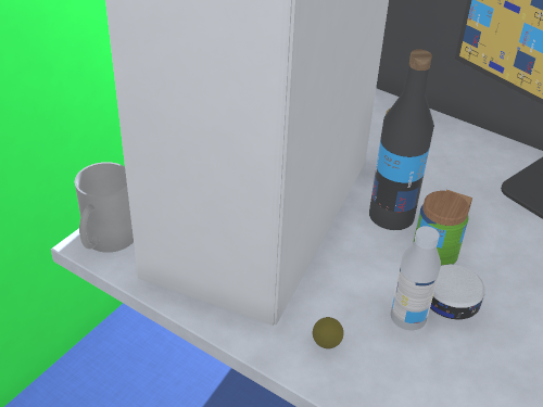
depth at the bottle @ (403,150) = 1112 mm
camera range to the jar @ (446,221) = 1087 mm
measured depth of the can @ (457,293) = 1067 mm
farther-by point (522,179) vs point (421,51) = 258 mm
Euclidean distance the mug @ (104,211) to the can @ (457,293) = 524 mm
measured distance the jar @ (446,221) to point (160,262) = 418 mm
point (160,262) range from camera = 1072 mm
